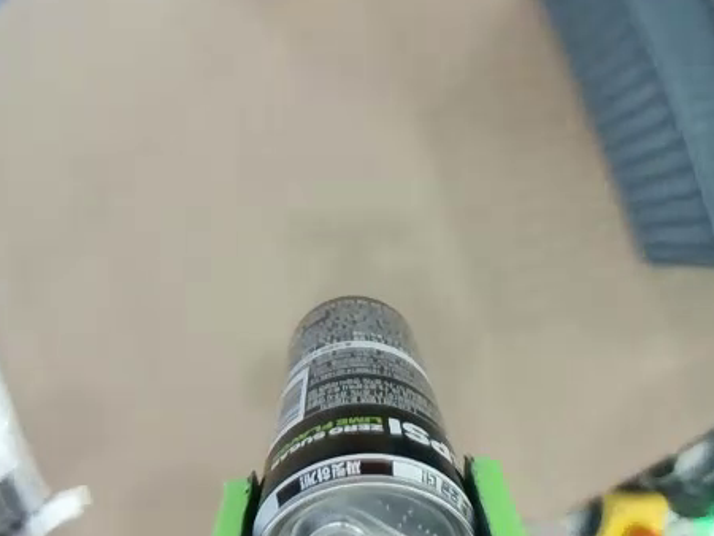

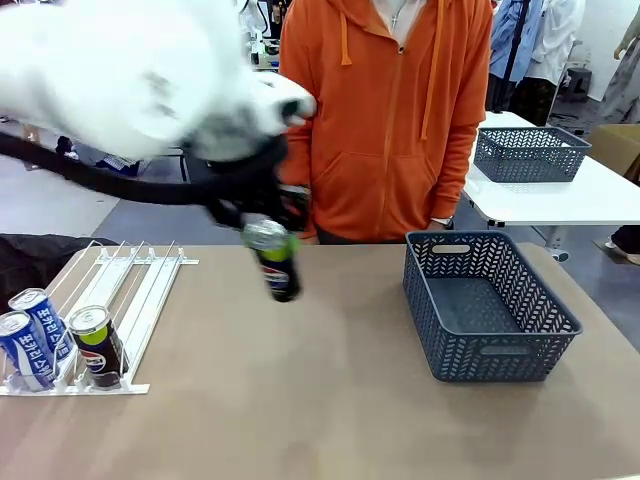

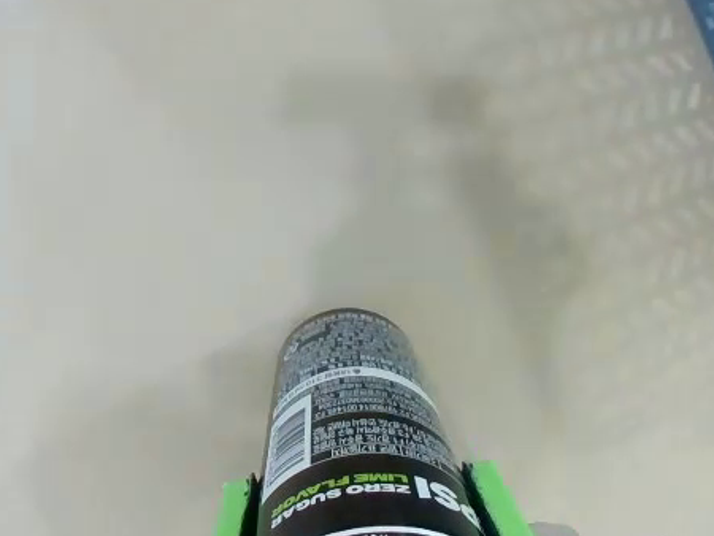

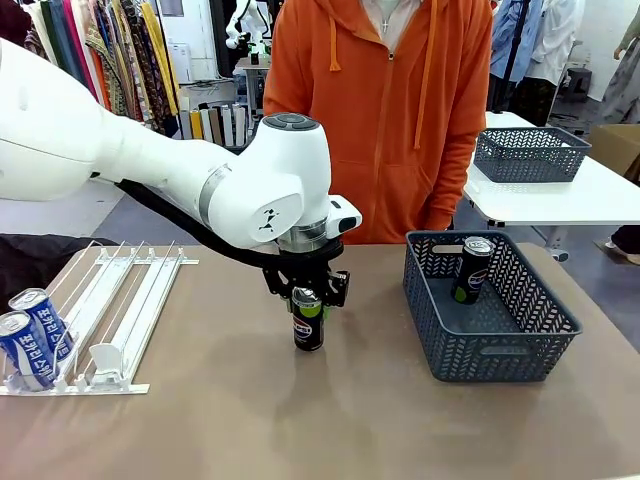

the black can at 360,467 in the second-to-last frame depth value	111 mm.
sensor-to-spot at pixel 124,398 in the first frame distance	405 mm.
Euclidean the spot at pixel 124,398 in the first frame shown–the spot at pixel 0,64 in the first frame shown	304 mm.
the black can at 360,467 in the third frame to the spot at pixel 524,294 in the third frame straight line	147 mm.
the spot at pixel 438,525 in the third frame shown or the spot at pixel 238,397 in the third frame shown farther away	The spot at pixel 238,397 in the third frame shown.
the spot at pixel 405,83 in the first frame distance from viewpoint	435 mm.
